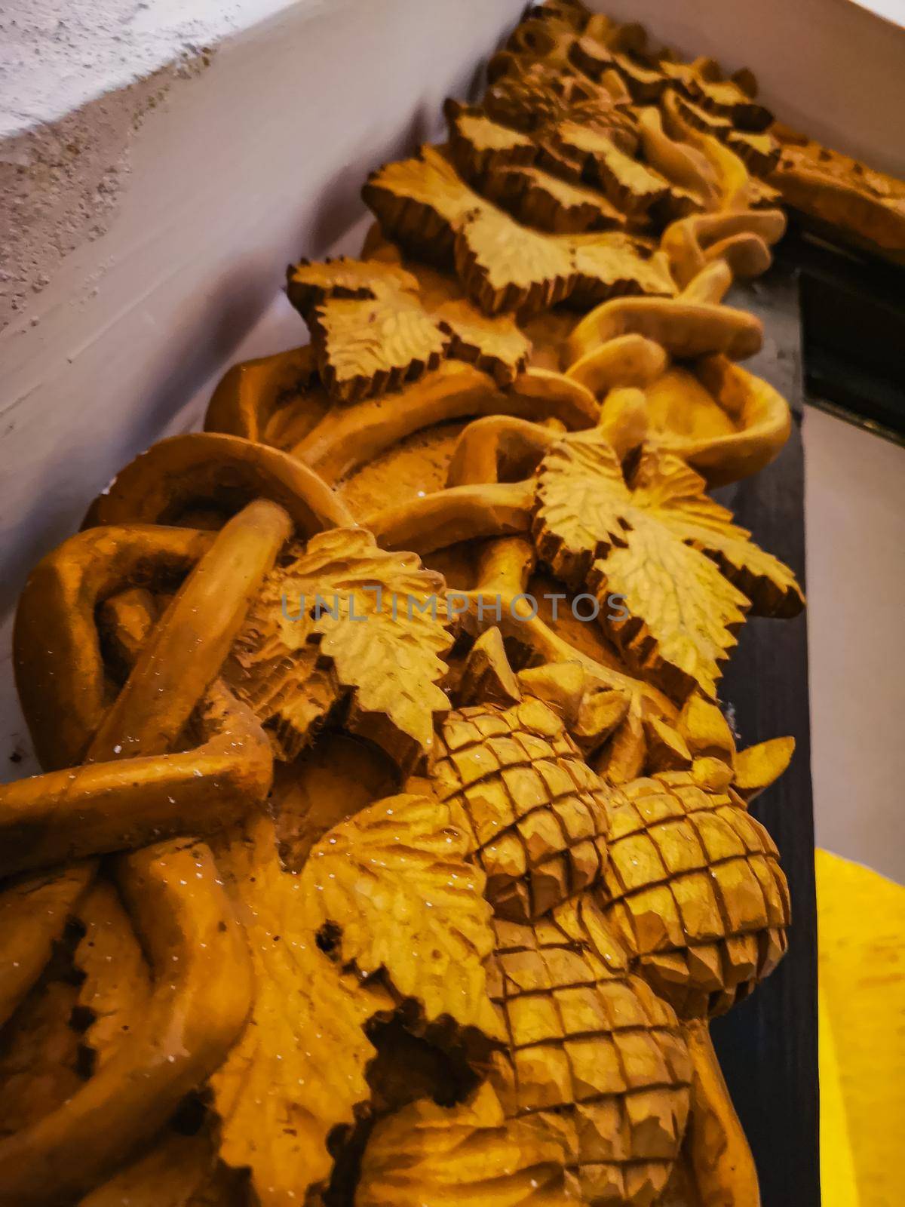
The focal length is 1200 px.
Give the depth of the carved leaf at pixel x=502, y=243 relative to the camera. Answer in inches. I'd estimate 23.7 in.
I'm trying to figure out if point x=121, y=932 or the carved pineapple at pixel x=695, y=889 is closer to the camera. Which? The nearer one is point x=121, y=932.
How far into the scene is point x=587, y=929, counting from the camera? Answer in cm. 37.5 cm, roughly.
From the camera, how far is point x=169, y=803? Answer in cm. About 33.0 cm.
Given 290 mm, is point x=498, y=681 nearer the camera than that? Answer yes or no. no
